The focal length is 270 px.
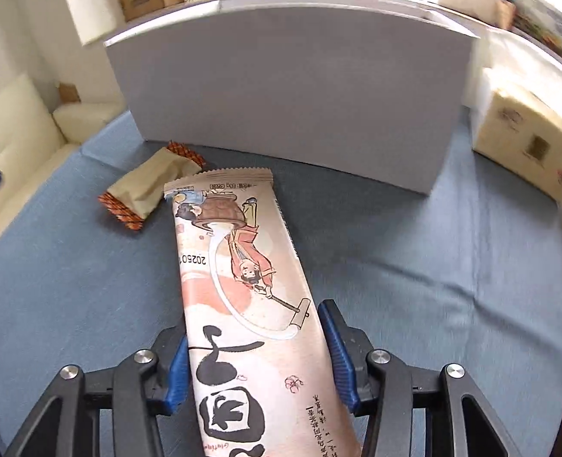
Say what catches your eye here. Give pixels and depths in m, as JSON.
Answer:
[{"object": "pink pack", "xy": [251, 306], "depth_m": 0.099}]

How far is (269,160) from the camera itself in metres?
0.20

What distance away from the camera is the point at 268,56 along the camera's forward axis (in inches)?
5.43

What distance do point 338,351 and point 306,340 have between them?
14 mm

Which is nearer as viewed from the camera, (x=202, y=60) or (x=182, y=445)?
(x=182, y=445)

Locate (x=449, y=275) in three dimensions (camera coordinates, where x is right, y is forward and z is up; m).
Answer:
(0.101, 0.133, -0.027)

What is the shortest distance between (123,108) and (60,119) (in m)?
0.52

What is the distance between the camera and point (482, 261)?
135 millimetres

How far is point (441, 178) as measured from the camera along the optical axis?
0.18 m

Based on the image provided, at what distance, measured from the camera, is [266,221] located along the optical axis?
0.432 ft

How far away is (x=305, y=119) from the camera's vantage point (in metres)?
0.17

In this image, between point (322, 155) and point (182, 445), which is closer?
point (182, 445)

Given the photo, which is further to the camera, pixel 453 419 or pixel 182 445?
pixel 182 445

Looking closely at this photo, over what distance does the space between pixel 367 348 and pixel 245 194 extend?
10.0 cm

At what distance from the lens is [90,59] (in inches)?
21.73

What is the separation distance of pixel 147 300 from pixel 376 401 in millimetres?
130

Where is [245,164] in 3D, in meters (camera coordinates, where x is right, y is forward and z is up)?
(-0.027, 0.202, 0.050)

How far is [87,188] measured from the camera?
20.9cm
